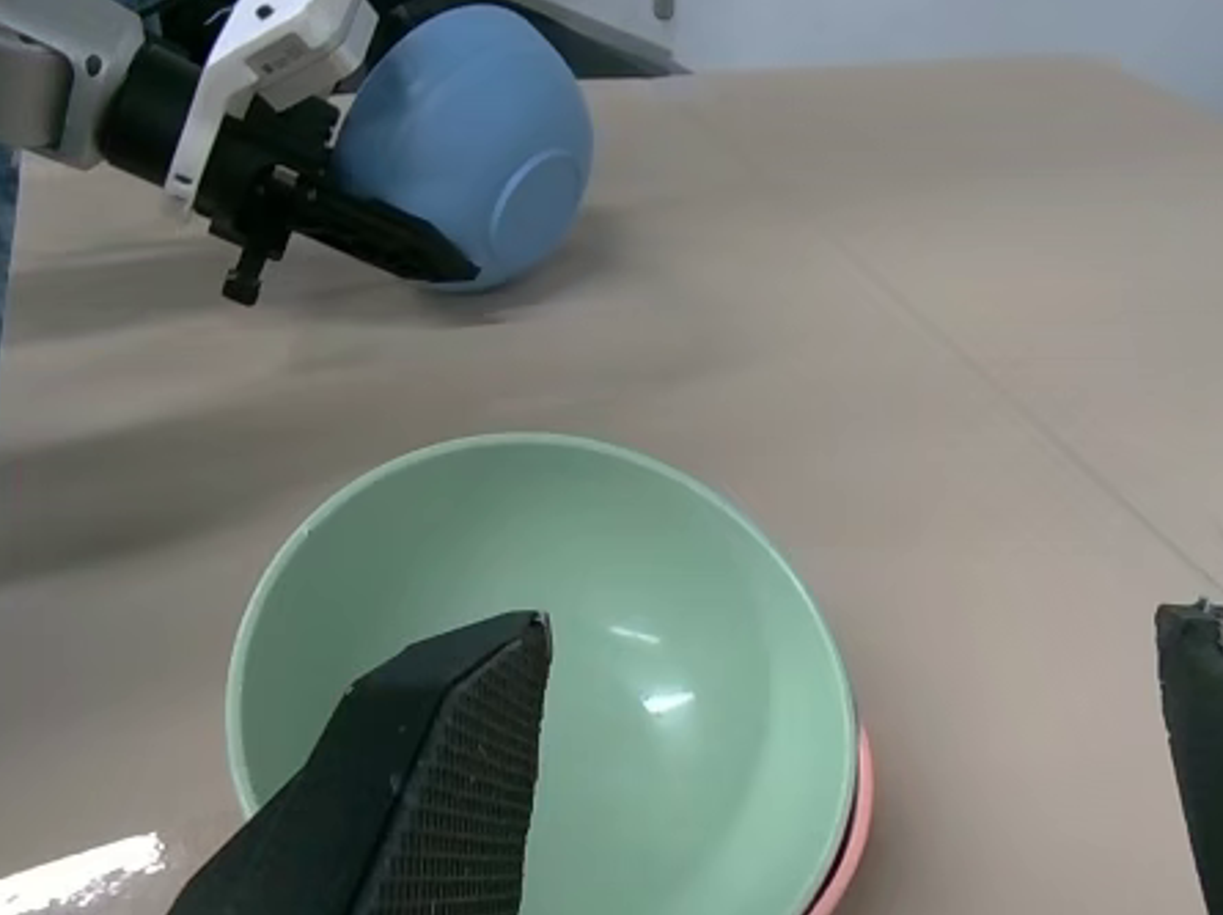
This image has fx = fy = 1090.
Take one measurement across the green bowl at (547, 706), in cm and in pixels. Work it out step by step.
Real size ≈ 13.2 cm
Edges: (314, 516), (802, 914)
Size in pixels = √((802 − 314)² + (914 − 516)²) = 630 px
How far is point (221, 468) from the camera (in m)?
0.39
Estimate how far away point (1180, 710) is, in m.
0.10
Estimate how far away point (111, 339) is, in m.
0.45
